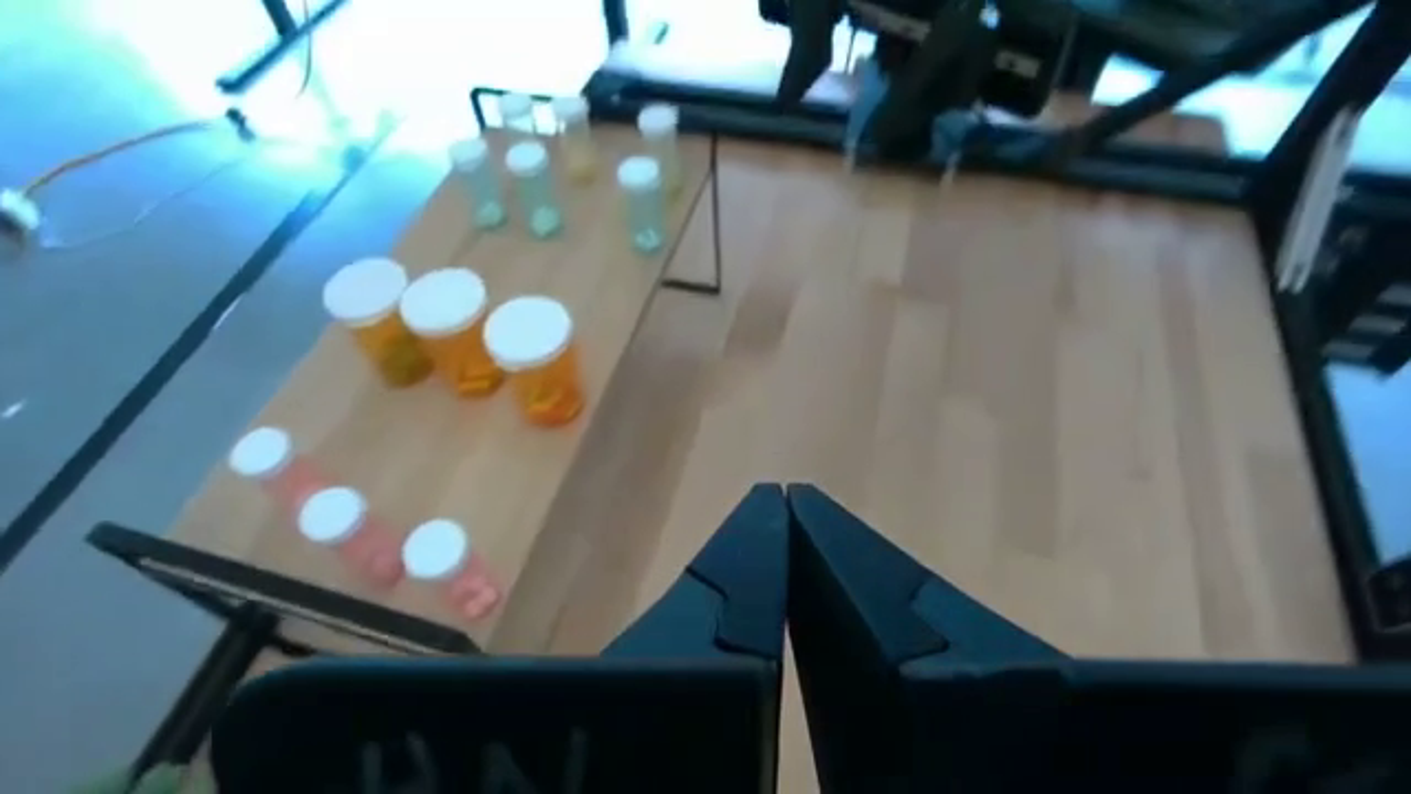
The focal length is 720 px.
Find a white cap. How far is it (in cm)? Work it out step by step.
Position in the image: (532, 323)
Endpoints: (486, 333), (572, 333)
Size in pixels = 572 − 486 = 86 px
Physical size ≈ 4.5 cm
Distance from the camera = focal length × physical size ÷ size in pixels = 720 × 4.5 ÷ 86 = 37.7 cm
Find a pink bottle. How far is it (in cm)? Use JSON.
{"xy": [444, 563], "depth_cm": 29.9}
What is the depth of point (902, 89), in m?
0.377
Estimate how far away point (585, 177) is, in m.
0.538
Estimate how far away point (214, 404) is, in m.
1.616
